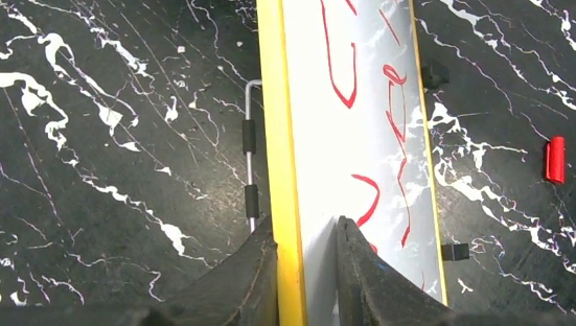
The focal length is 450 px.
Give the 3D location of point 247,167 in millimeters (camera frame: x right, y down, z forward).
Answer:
(-33, 4, 376)

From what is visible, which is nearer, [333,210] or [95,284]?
[333,210]

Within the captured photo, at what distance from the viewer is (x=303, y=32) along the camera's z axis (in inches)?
5.52

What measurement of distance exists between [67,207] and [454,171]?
0.32 metres

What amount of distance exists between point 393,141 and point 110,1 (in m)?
0.28

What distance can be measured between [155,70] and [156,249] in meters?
0.15

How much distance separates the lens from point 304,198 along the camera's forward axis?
125mm

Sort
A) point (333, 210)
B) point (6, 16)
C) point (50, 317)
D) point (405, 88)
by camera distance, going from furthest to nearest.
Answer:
point (6, 16), point (405, 88), point (333, 210), point (50, 317)

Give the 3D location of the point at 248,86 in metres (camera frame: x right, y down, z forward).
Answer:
(-0.033, -0.065, 0.386)

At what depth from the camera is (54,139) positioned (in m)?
0.37

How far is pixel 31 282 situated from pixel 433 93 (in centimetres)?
36.1

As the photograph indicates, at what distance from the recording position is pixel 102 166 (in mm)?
367

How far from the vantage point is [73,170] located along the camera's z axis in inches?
14.37

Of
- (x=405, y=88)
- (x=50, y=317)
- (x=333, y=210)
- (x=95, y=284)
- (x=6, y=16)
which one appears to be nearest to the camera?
(x=50, y=317)

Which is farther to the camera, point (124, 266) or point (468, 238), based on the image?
point (468, 238)

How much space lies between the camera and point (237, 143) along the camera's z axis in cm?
37.8

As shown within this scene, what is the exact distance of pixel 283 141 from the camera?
12.3 centimetres

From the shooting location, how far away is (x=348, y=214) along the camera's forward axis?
15.9 centimetres

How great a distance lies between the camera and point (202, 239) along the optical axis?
364 mm

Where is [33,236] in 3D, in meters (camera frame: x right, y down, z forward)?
(-0.194, 0.057, 0.355)

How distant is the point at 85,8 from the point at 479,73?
0.35 meters

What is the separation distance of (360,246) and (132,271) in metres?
0.28
